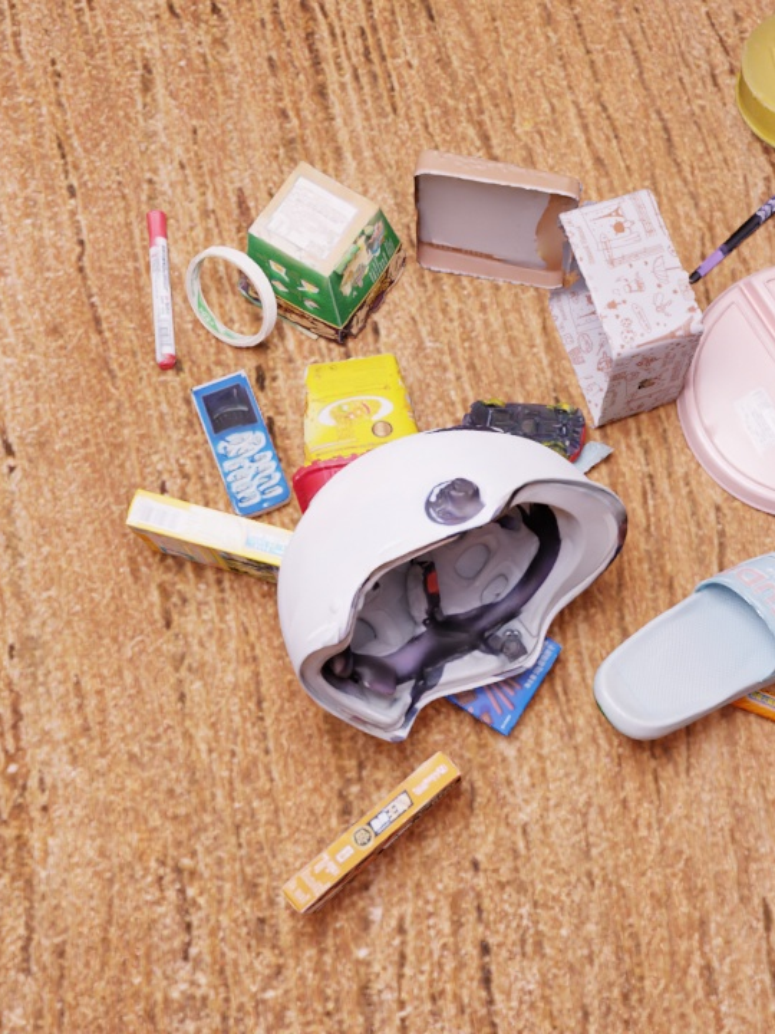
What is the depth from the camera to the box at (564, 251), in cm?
107.9
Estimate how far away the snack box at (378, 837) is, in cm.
100.3
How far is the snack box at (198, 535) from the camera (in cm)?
104.8
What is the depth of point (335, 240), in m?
1.057
